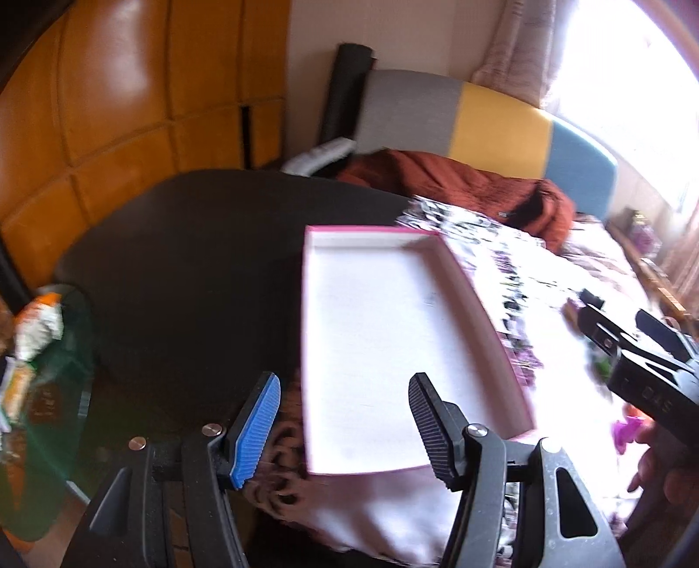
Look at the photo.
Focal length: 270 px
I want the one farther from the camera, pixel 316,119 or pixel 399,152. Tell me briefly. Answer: Pixel 316,119, I'd say.
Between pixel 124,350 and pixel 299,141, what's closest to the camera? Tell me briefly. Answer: Pixel 124,350 is the nearer one.
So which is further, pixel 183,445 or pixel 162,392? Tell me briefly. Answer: Pixel 162,392 is the more distant one.
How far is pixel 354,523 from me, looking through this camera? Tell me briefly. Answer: 0.149 m from the camera.
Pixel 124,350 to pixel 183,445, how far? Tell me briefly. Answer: Estimated: 0.268 m.
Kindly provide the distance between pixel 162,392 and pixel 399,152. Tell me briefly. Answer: 0.914 m or so.
